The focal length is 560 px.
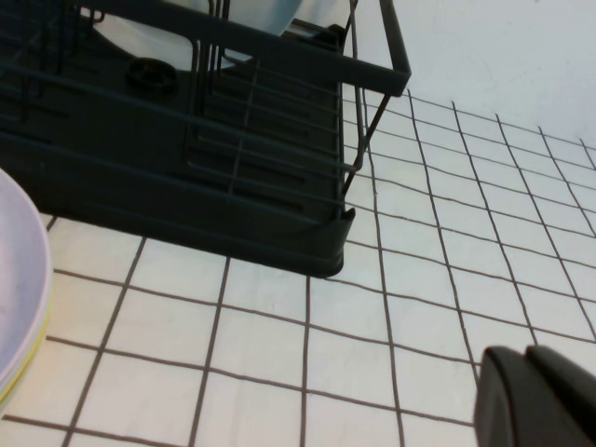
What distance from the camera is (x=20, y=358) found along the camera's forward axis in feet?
0.681

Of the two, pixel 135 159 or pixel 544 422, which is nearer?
pixel 544 422

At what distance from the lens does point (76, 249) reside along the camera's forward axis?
291 millimetres

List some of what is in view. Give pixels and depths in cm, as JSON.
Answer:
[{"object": "plate", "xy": [256, 14], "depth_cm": 44.5}, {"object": "gridded table", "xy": [280, 373], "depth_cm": 27.1}]

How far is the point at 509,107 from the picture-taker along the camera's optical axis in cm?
56.7

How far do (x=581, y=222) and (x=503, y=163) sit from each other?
0.080 meters

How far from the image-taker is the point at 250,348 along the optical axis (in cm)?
27.6

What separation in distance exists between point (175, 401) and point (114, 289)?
0.068 metres

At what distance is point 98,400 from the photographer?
0.237m

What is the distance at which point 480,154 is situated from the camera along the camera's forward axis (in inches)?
19.51

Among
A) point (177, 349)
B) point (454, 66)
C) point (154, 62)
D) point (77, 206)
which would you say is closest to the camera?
point (177, 349)

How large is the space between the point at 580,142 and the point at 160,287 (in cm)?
47.1

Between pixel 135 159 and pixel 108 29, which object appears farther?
pixel 108 29

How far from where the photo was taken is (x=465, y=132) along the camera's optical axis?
51.6 centimetres

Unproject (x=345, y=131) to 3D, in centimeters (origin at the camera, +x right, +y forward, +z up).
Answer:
(4.4, 45.0, 7.9)

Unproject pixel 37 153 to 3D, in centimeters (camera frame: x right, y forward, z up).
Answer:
(-14.2, 31.8, 4.3)

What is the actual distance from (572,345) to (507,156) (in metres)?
0.211

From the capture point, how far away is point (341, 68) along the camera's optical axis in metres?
0.255
